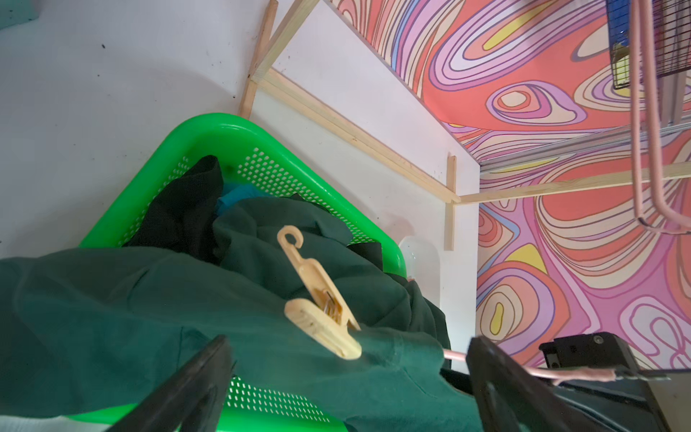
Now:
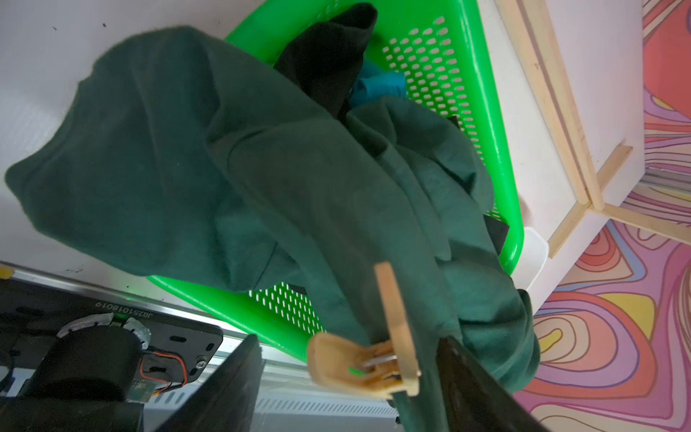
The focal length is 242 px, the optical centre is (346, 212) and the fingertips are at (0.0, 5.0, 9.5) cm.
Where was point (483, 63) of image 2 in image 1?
[295, 160]
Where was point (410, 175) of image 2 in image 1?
[265, 244]
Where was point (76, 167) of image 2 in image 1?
out of view
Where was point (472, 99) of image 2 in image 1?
[301, 180]
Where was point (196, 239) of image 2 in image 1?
[94, 369]
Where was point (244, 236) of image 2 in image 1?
[155, 350]
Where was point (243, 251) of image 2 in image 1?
[157, 358]
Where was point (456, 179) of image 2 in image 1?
[307, 230]
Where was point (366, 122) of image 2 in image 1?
[225, 224]
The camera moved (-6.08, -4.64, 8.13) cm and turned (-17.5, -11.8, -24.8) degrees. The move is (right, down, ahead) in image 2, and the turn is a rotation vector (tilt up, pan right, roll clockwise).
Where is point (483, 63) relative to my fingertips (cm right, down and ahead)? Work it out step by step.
Match in image 1: (295, 160)
Lens distortion: small
With the camera's turn undone = (295, 160) rotated by (17.5, 11.8, 24.8) degrees = (388, 69)
Shift in x = 388 − 483 = -95 px
Pixels from centre = 388 − 346 = 42 px
Depth = (focal length × move right − pixels from centre × move ahead) ÷ shift = (242 × (-6.08) − 42 × 8.13) ÷ (-95) = (-1471.36 − 341.46) ÷ (-95) = -1812.82 ÷ (-95) = 19.1 cm
Right of the camera ≈ 10.8 cm
Down from the camera ≈ -11.1 cm
Offset = (right, down, depth) − fingertips = (10.8, -11.1, 19.1) − (0.0, 5.0, 9.5) = (10.8, -16.1, 9.6) cm
Between the fingers? no
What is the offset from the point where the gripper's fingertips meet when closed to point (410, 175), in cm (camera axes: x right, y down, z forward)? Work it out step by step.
Match in image 1: (265, 244)
Lens distortion: small
With the camera's turn undone = (265, 244) rotated by (17.5, 11.8, 24.8) degrees = (325, 146)
Shift in x = 325 − 410 = -85 px
Pixels from centre = 325 − 346 = -21 px
Depth = (focal length × move right − pixels from centre × move ahead) ÷ shift = (242 × (-6.08) − (-21) × 8.13) ÷ (-85) = (-1471.36 − (-170.73)) ÷ (-85) = -1300.63 ÷ (-85) = 15.3 cm
Right of the camera = (x − centre x) × depth ÷ focal length = (410 − 346) × 15.3 ÷ 242 = 4.0 cm
Down from the camera = (y − centre y) × depth ÷ focal length = (175 − 212) × 15.3 ÷ 242 = -2.3 cm
Offset = (right, down, depth) − fingertips = (4.0, -2.3, 15.3) − (0.0, 5.0, 9.5) = (4.0, -7.3, 5.8) cm
Between the fingers? no
